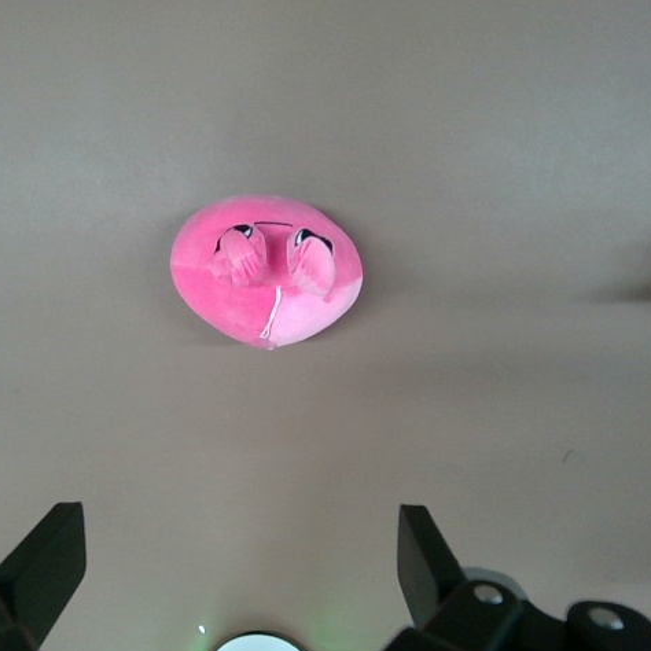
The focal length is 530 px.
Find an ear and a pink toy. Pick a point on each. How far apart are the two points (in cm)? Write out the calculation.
Ear: pixel (312, 271), depth: about 43.3 cm
Pink toy: pixel (265, 268), depth: about 45.3 cm
Gap in the image plane: about 3.9 cm
Depth gap = 45.3 - 43.3 = 2.0 cm
Total distance = sqrt(gap in the image plane^2 + depth gap^2) = sqrt(3.9^2 + 2.0^2) = 4.4 cm
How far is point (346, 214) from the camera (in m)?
0.59
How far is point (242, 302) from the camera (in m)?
0.48
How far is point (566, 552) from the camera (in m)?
0.66
